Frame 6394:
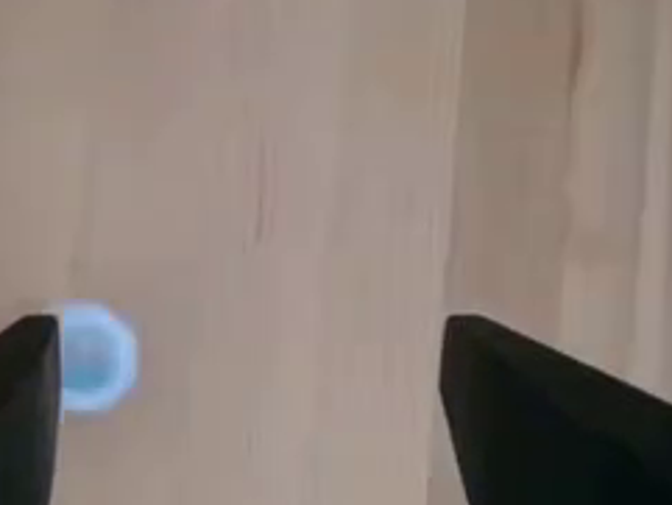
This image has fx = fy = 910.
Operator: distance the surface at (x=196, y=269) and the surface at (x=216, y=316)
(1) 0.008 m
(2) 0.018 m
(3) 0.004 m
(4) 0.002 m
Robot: (2)
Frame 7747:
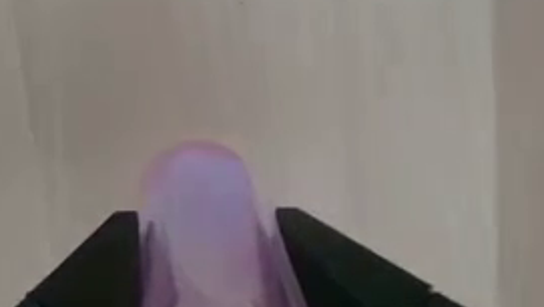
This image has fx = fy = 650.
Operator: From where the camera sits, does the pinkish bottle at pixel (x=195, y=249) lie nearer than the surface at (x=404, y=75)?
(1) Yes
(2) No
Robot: (1)
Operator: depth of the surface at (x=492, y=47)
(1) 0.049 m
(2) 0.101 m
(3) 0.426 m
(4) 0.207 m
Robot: (4)
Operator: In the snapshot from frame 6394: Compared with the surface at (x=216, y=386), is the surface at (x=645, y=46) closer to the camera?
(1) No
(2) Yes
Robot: (1)
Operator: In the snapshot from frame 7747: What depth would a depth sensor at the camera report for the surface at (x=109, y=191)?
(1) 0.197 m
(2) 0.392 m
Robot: (1)
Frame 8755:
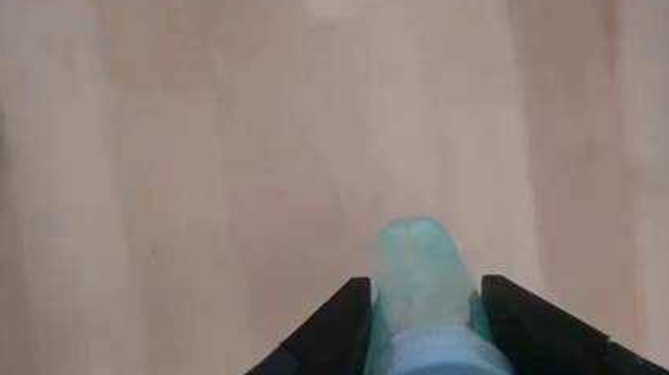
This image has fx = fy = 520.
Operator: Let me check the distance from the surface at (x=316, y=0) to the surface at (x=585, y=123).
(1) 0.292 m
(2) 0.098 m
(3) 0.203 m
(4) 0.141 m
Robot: (4)
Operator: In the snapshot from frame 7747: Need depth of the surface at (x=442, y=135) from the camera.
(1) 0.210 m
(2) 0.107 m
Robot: (1)
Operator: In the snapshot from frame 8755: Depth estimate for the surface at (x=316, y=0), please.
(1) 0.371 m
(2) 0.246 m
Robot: (2)
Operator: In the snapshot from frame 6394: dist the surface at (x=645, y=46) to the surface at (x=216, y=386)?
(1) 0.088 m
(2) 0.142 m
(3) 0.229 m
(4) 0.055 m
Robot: (3)
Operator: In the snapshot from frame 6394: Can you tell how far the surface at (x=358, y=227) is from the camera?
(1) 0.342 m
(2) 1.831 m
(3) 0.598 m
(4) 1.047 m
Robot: (1)
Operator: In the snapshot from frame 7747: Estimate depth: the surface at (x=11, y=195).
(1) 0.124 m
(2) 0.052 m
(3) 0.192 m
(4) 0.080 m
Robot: (3)
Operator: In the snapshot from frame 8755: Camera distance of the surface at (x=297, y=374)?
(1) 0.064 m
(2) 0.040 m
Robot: (1)
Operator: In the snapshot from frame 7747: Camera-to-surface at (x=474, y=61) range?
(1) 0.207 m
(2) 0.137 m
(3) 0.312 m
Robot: (1)
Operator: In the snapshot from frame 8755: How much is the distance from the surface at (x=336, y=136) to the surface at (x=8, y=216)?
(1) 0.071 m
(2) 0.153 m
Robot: (2)
